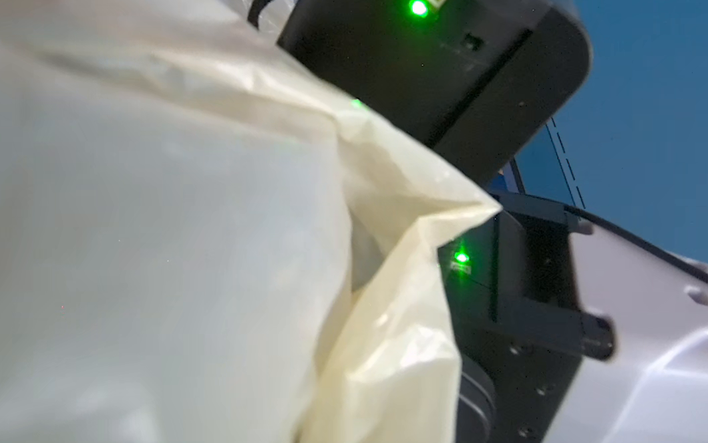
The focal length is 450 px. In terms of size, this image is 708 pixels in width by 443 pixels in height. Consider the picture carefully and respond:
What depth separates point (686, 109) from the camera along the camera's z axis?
64.4cm

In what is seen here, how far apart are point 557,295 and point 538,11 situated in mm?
84

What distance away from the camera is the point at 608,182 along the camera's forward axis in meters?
0.69

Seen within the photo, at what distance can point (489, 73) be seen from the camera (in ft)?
0.31

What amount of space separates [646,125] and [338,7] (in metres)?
0.73

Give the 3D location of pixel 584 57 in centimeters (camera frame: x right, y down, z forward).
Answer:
(4.9, -3.3, 9.5)

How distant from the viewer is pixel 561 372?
12.5 centimetres

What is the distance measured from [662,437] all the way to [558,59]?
10.1 centimetres

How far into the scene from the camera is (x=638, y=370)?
122 mm

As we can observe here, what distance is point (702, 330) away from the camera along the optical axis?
5.16 inches

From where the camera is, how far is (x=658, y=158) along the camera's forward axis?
25.88 inches

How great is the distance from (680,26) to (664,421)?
0.74m

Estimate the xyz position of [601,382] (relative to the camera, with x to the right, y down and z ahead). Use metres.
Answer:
(0.063, 0.037, 0.124)

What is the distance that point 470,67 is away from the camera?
0.09m

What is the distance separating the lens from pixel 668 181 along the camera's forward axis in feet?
2.13

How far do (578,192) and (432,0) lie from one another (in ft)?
2.33

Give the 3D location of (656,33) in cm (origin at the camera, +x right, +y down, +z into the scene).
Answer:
(46.3, -27.2, 67.3)
